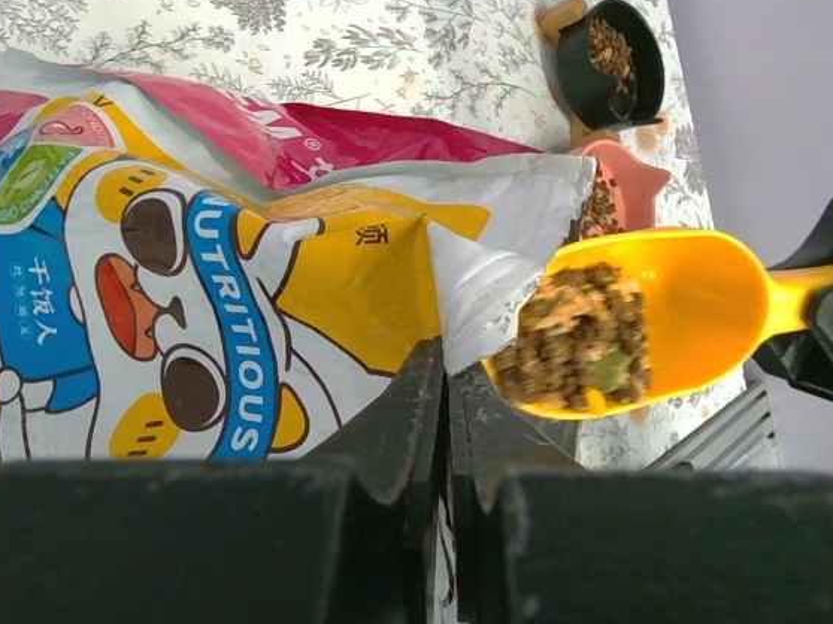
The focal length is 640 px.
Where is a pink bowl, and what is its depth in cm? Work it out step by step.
Pixel: (638, 179)
Endpoints: (608, 139), (654, 213)
Apparent size = √((654 − 608)² + (213 − 139)²) = 87 px
Real size ≈ 8.9 cm
Depth = focal length × real size / apparent size = 640 × 8.9 / 87 = 65.5 cm
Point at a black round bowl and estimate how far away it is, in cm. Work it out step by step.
Pixel: (606, 109)
Endpoints: (602, 2), (616, 127)
Apparent size = √((616 − 602)² + (127 − 2)²) = 126 px
Real size ≈ 12.4 cm
Depth = focal length × real size / apparent size = 640 × 12.4 / 126 = 63.0 cm
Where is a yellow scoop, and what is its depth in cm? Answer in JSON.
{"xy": [726, 303], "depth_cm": 23.3}
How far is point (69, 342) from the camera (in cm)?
19.1
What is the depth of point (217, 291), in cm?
16.9
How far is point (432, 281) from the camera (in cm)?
14.9
